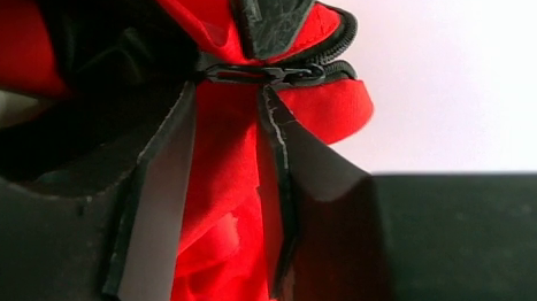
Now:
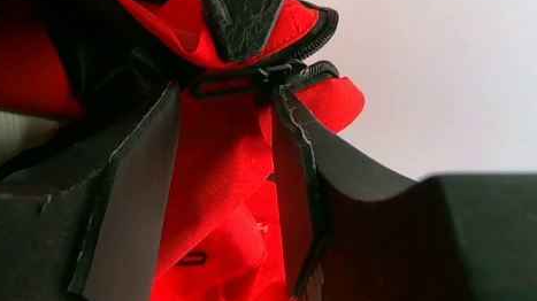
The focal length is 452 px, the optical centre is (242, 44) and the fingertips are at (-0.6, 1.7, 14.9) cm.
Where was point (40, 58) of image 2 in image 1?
[29, 32]
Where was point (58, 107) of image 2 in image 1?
[41, 85]
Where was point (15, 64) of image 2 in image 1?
[2, 37]
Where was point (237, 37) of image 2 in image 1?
[265, 34]
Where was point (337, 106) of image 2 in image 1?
[349, 108]
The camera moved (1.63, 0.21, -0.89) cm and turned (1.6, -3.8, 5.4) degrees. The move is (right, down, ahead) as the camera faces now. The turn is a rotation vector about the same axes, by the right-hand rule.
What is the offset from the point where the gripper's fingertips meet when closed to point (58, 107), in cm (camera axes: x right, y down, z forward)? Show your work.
Same point in image 1: (41, 85)
Lens distortion: small
Corrected for the turn = (41, 85) rotated by (-1.6, 3.8, -5.4) degrees = (80, 113)
Parallax in x = 80 - 58 = 22 px
Pixels from centre = 80 - 242 = -162 px
Depth = (focal length * move right - pixels from centre * move ahead) / parallax = (452 * 1.63 - (-162) * (-0.89)) / 22 = (736.76 - 144.18) / 22 = 592.58 / 22 = 26.9 cm
Right of the camera = (x - centre x) * depth / focal length = (58 - 242) * 26.9 / 452 = -11.0 cm
Down from the camera = (y - centre y) * depth / focal length = (107 - 44) * 26.9 / 452 = 3.7 cm
From the fingertips = (right, down, depth) - fingertips = (-11.0, 3.7, 26.9) - (-0.6, 1.7, 14.9) = (-10.4, 2.0, 12.0) cm
Between the fingers? no
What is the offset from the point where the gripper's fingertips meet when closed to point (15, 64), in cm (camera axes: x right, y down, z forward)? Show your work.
Same point in image 1: (2, 37)
Lens distortion: small
Corrected for the turn = (2, 37) rotated by (-1.6, 3.8, -5.4) degrees = (40, 70)
Parallax in x = 40 - 15 = 25 px
Pixels from centre = 40 - 242 = -202 px
Depth = (focal length * move right - pixels from centre * move ahead) / parallax = (452 * 1.63 - (-202) * (-0.89)) / 25 = (736.76 - 179.78) / 25 = 556.98 / 25 = 22.3 cm
Right of the camera = (x - centre x) * depth / focal length = (15 - 242) * 22.3 / 452 = -11.2 cm
Down from the camera = (y - centre y) * depth / focal length = (64 - 44) * 22.3 / 452 = 1.0 cm
From the fingertips = (right, down, depth) - fingertips = (-11.2, 1.0, 22.3) - (-0.6, 1.7, 14.9) = (-10.6, -0.7, 7.4) cm
Between the fingers? no
